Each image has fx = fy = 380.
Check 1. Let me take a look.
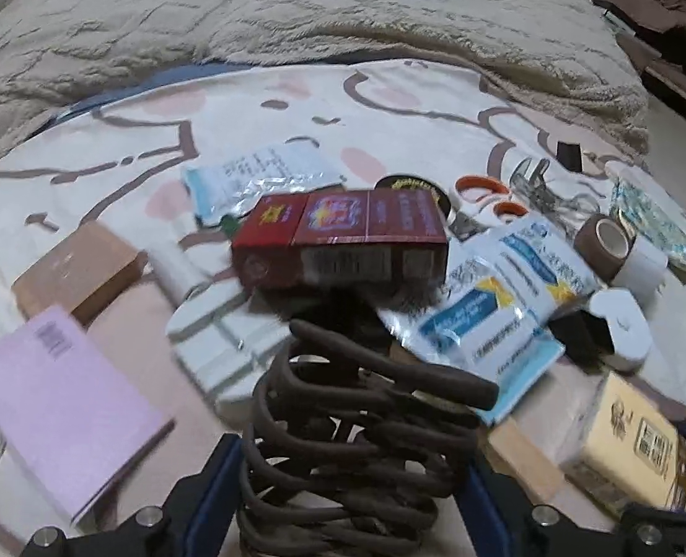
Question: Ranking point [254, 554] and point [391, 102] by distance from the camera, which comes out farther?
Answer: point [391, 102]

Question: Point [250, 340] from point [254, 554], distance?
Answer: 8.5 centimeters

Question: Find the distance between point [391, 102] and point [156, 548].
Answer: 39.0 centimeters

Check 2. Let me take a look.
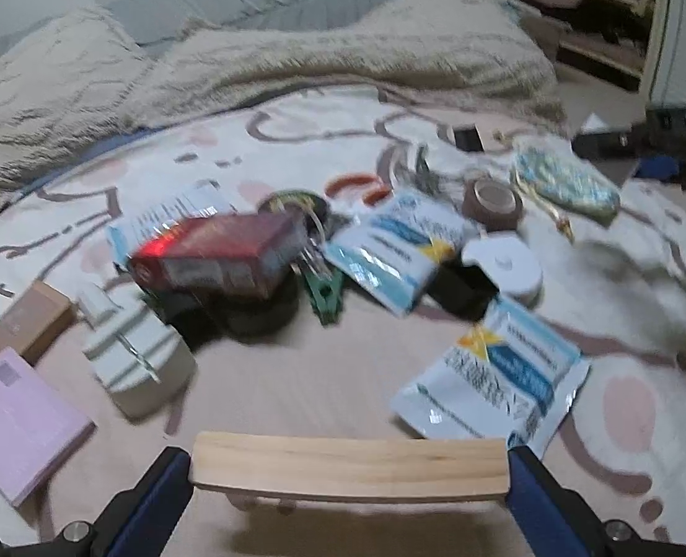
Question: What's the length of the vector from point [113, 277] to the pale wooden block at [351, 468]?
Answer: 22.6 centimeters

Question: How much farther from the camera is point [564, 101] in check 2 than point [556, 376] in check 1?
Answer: 49.9 centimeters

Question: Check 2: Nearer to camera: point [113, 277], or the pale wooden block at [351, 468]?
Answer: the pale wooden block at [351, 468]

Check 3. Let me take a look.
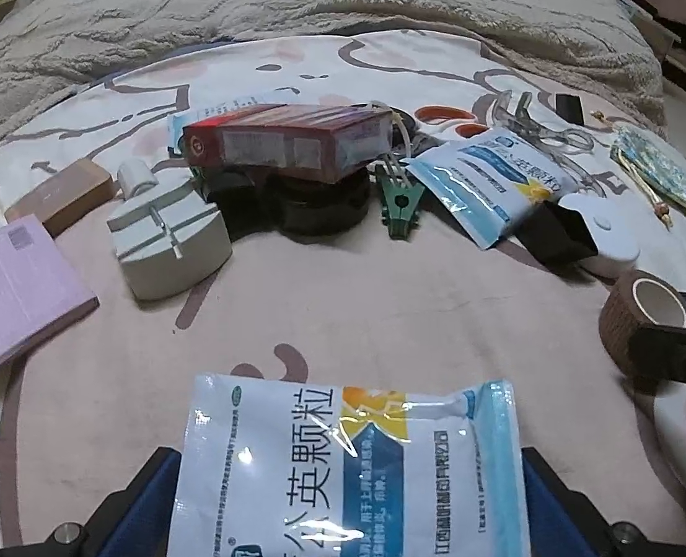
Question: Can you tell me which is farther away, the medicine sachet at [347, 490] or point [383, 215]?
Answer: point [383, 215]

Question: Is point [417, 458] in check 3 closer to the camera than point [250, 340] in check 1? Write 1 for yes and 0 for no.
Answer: 1

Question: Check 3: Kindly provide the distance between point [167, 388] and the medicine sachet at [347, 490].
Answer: 7.0 centimeters

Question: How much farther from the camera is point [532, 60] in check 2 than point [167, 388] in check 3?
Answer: 35.0 centimeters

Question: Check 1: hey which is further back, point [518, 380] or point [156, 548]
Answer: point [518, 380]

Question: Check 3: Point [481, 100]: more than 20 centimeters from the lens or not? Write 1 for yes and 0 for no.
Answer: 1

